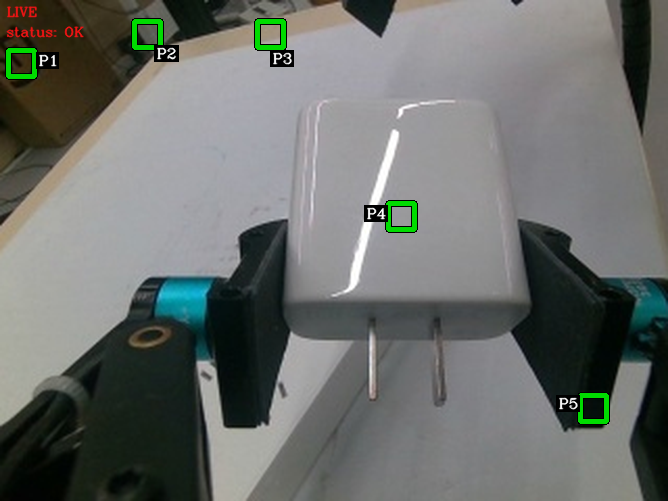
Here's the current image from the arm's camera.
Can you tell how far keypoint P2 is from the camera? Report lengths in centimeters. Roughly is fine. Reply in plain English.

Keypoint P2 lies at roughly 204 centimetres from the camera.

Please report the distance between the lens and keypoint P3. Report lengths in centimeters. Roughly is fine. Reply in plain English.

Along the camera's viewing axis, keypoint P3 is 55 centimetres out.

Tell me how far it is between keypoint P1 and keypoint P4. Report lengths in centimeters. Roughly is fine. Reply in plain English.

The 3D distance between keypoint P1 and keypoint P4 comes to 260 centimetres.

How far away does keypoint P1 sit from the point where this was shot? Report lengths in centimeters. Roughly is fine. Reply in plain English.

Measured from the camera, keypoint P1 is 211 centimetres away.

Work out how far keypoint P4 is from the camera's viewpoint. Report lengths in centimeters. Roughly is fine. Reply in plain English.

The camera depth at keypoint P4 is 9 centimetres.

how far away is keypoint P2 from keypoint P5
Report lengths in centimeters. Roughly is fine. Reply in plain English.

Going straight from keypoint P5 to keypoint P2 covers 236 centimetres.

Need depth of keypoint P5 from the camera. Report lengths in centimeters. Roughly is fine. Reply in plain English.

The distance from the camera to keypoint P5 is 7 centimetres.

